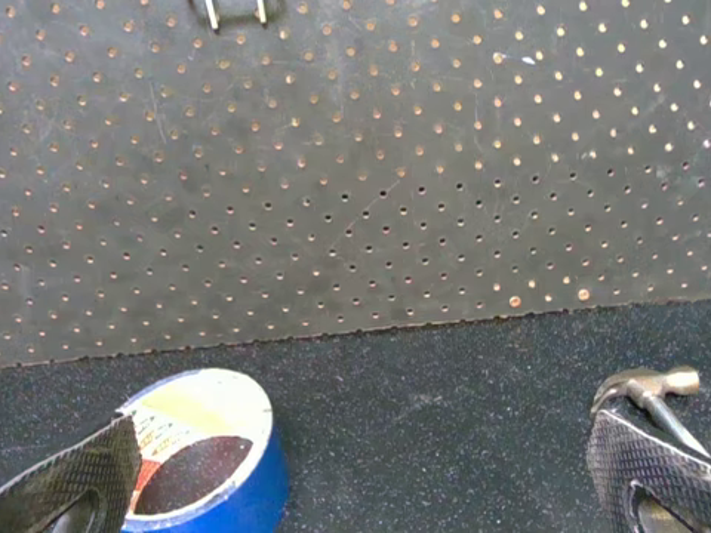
<question>distance from camera to pixel column 402, row 456?
(1) 0.261m
(2) 0.420m
(3) 0.162m
(4) 0.100m</question>
<answer>1</answer>
<question>So how far away from us is pixel column 209, row 203 in this picture?
(1) 0.323m
(2) 0.157m</question>
<answer>1</answer>
<question>Measure how far pixel column 651, row 505 and pixel column 544, row 64 are from each other.
(1) 0.274m
(2) 0.143m</question>
<answer>1</answer>
<question>Give the 3D distance separating pixel column 209, row 203 and pixel column 317, row 255.
(1) 0.148m
(2) 0.079m
(3) 0.277m</question>
<answer>2</answer>
<question>Range to pixel column 317, row 255?
(1) 0.337m
(2) 0.186m</question>
<answer>1</answer>
<question>I'd like to know the distance between pixel column 55, row 483 and pixel column 402, row 456.
(1) 0.105m
(2) 0.213m
(3) 0.149m
(4) 0.303m</question>
<answer>2</answer>
<question>Can you tell how far pixel column 390, row 107 is from the camera?
(1) 0.198m
(2) 0.451m
(3) 0.299m</question>
<answer>3</answer>
